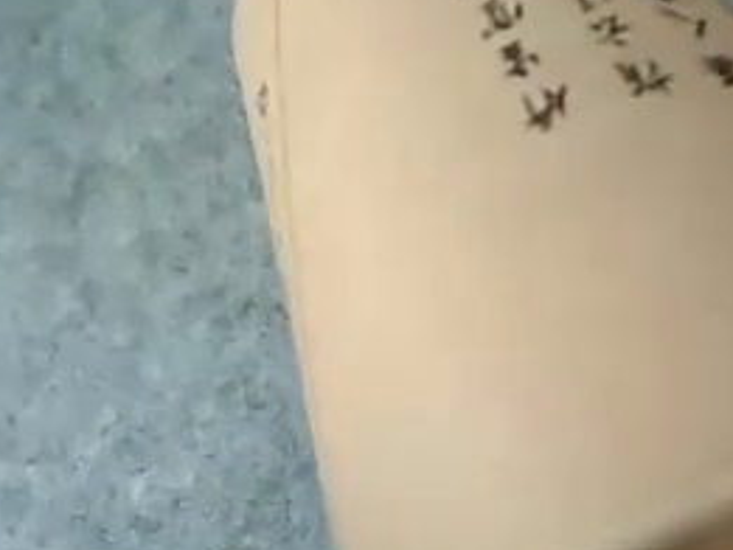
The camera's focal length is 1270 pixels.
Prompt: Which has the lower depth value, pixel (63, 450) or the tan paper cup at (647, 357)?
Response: The tan paper cup at (647, 357)

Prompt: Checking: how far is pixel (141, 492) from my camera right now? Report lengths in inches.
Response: 11.9in

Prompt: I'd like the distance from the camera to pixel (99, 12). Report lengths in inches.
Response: 12.6in

